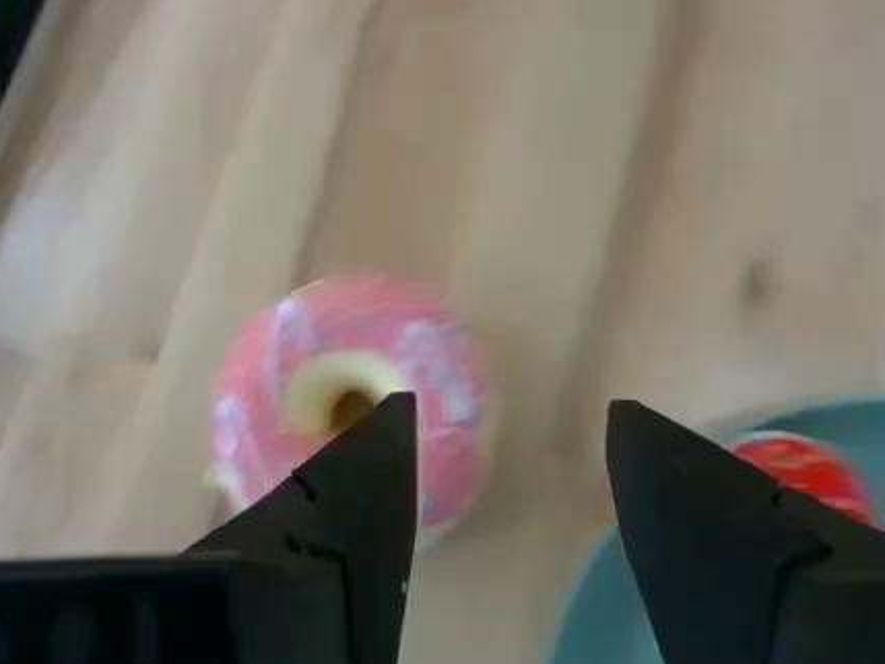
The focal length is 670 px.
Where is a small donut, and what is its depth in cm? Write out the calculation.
Position in the image: (782, 454)
Opposite edges: (744, 435), (864, 495)
Apparent size = √((864 − 744)² + (495 − 435)²) = 134 px
Actual size ≈ 3.5 cm
Distance from the camera = focal length × actual size ÷ apparent size = 670 × 3.5 ÷ 134 = 17.5 cm
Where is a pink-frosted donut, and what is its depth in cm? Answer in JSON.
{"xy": [362, 337], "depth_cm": 19.5}
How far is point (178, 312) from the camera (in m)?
0.234
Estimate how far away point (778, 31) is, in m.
0.222
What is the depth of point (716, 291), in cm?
21.1
